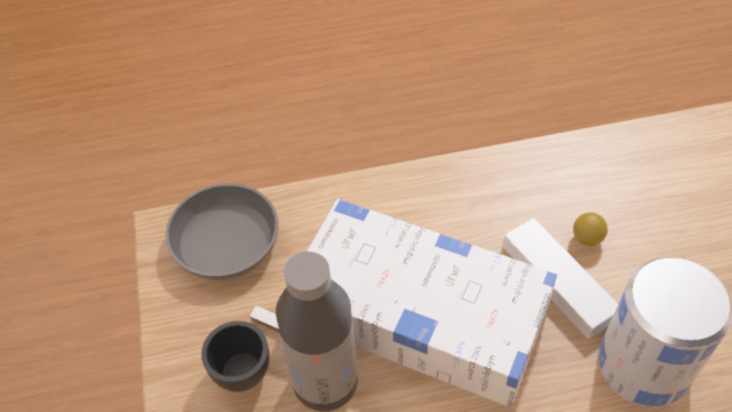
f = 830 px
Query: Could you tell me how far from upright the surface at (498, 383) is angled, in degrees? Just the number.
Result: 0
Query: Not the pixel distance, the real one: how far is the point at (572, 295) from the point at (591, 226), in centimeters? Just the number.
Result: 6.9
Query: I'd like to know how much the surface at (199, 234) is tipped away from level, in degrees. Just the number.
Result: 0
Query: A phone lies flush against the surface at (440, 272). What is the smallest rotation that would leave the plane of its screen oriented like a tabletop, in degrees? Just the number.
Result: 0
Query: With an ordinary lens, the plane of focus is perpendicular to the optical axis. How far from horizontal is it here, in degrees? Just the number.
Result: 37
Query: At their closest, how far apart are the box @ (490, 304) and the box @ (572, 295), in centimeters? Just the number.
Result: 0.6
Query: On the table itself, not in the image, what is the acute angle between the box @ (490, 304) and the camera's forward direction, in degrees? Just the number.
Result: 63
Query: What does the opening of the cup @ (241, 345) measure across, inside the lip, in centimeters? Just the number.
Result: 4.5
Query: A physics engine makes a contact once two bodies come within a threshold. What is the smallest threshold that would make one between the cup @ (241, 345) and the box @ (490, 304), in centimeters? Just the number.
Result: 3.3
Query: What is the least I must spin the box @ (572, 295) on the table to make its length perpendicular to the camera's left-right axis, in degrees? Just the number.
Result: 31
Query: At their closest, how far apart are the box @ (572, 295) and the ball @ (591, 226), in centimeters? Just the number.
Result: 2.0
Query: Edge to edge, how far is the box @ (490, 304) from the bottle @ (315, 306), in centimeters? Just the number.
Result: 1.0
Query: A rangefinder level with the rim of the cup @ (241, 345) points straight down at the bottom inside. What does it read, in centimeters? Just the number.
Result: 3.5
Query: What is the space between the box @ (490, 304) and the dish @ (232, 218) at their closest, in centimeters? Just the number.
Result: 4.2
